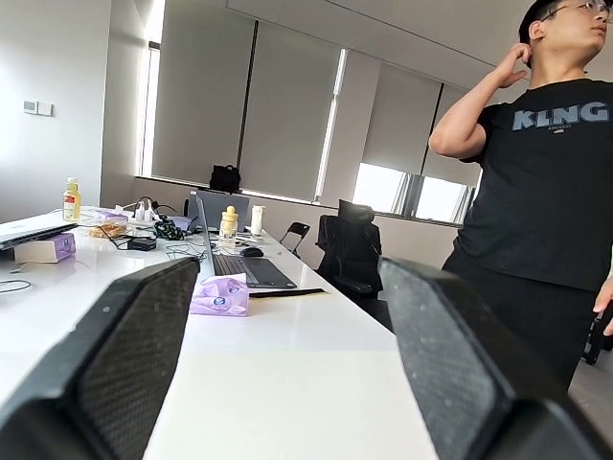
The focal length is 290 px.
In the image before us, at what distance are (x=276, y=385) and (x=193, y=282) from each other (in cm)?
37.7

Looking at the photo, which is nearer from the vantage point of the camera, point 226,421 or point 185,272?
point 185,272

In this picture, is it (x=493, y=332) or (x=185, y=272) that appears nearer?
(x=493, y=332)

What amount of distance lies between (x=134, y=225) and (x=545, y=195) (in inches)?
57.76

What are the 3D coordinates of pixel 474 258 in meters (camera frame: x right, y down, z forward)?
(0.526, 0.031, 0.861)

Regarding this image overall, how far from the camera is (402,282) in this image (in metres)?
0.084

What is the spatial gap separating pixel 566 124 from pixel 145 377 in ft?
3.419

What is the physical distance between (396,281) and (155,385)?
0.238 ft

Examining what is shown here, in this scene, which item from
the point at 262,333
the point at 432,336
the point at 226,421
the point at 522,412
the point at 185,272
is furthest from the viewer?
the point at 262,333

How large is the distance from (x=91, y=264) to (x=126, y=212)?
643mm

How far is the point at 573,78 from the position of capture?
77.1 cm

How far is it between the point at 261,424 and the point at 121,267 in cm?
66.4

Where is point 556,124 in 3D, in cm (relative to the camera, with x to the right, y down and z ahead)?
(67.4, -32.0, 74.9)

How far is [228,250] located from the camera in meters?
1.206

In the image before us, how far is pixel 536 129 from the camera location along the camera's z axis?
779mm

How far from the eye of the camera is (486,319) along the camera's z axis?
0.062m

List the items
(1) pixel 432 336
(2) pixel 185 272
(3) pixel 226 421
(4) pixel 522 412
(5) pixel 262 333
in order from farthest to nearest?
1. (5) pixel 262 333
2. (3) pixel 226 421
3. (2) pixel 185 272
4. (1) pixel 432 336
5. (4) pixel 522 412

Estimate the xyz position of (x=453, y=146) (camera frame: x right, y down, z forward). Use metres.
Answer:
(0.460, -0.298, 0.854)

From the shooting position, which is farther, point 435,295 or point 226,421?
point 226,421

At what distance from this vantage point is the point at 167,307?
0.080m

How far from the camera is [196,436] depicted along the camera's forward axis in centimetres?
31.8

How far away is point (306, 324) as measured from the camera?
64.5 centimetres

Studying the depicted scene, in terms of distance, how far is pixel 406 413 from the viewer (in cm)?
41.2
